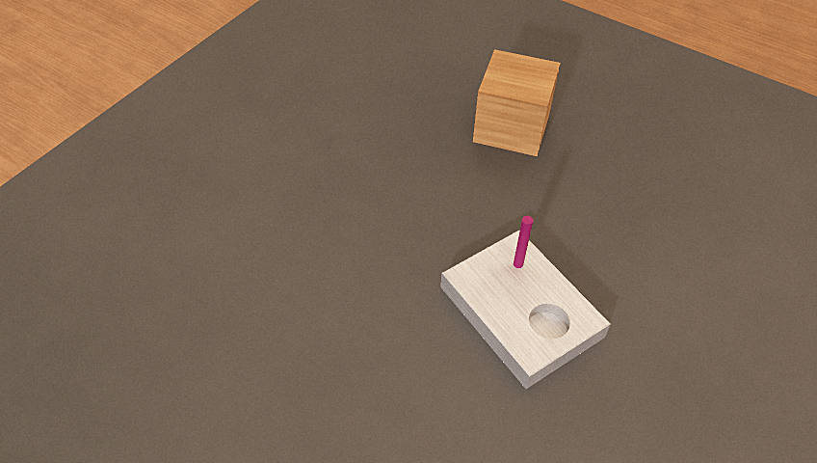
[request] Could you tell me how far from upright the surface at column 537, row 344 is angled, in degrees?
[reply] 90 deg
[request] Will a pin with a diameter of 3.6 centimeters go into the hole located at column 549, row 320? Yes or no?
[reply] No
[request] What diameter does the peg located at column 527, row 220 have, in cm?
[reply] 0.5 centimeters
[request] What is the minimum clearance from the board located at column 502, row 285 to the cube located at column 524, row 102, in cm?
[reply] 6.3 centimeters
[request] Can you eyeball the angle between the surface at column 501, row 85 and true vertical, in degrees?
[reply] 90 deg
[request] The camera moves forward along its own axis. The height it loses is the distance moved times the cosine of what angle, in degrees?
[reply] 38 deg
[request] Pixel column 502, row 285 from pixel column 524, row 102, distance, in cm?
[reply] 10.1 centimeters
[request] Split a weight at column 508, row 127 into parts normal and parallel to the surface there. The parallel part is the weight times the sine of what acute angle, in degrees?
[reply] 90 deg
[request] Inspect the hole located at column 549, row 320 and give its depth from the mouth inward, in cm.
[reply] 0.8 centimeters
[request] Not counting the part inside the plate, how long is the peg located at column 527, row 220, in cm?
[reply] 3.2 centimeters
